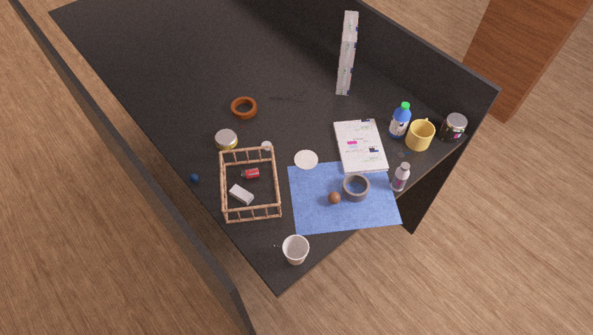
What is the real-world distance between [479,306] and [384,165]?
3.883ft

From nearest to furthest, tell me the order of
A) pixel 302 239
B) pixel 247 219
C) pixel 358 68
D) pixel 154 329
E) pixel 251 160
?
pixel 302 239, pixel 247 219, pixel 251 160, pixel 358 68, pixel 154 329

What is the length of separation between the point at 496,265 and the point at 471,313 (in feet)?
1.082

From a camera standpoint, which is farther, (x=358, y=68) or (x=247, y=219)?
(x=358, y=68)

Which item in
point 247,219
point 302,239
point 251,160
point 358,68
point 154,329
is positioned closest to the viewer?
point 302,239

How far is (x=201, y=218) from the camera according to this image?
2.345 m

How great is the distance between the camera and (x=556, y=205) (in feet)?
7.876

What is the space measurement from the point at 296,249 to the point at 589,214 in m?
2.114

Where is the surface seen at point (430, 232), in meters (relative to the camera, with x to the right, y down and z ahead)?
(0.797, 0.389, 2.295)

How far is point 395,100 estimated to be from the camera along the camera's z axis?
63.94 inches

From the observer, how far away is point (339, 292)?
2096 mm

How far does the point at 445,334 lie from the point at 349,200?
1134 mm

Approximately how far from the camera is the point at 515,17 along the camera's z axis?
229.4 cm

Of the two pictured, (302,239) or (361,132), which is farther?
(361,132)

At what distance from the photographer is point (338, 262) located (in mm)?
2191

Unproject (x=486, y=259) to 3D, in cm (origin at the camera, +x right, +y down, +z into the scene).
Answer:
(108.4, 52.9, 220.2)

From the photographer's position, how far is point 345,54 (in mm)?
1466

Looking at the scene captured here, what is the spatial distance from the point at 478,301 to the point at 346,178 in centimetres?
127.9

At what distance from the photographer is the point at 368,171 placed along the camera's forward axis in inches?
55.72

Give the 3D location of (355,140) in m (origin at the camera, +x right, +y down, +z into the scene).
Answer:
(0.227, -0.103, 1.480)

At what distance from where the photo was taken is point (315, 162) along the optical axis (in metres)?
1.441

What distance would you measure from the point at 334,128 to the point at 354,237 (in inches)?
37.93

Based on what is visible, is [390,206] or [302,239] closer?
[302,239]
